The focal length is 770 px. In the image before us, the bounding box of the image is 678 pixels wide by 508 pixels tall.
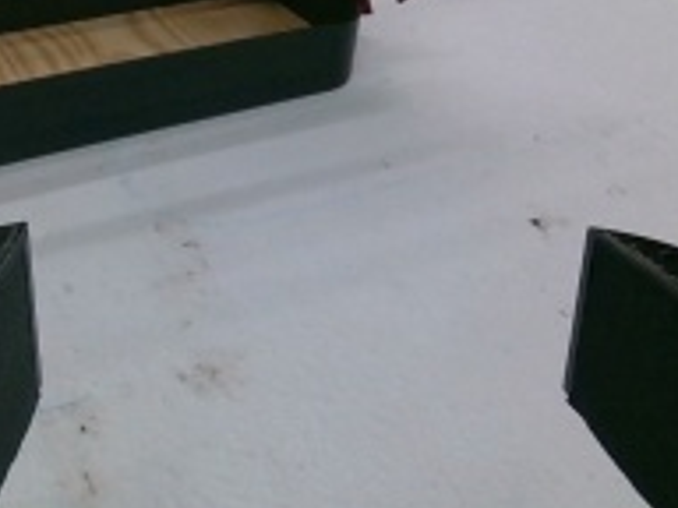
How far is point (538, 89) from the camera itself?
352mm

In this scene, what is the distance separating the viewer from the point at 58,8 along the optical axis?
34.3 cm

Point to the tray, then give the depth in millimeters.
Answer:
(100, 75), 271 millimeters

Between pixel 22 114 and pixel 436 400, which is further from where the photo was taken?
pixel 22 114

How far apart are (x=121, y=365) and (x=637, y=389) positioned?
14.3cm

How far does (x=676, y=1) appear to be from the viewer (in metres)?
0.456

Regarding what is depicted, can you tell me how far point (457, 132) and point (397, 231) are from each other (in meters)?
0.074

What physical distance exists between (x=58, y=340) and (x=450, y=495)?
0.110 m

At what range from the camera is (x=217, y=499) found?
6.87 inches

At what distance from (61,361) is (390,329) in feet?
0.303

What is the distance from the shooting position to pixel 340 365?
0.693 ft

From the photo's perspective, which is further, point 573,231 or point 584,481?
point 573,231

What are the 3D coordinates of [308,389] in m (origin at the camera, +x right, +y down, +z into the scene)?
(-0.009, 0.036, 0.203)

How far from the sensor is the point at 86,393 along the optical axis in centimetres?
19.3

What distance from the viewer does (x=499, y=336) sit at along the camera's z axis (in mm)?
226

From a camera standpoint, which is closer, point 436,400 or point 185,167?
point 436,400

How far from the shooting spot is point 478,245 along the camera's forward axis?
0.259 m

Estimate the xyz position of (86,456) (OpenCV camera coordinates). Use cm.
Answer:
(-6.1, 4.9, 17.8)
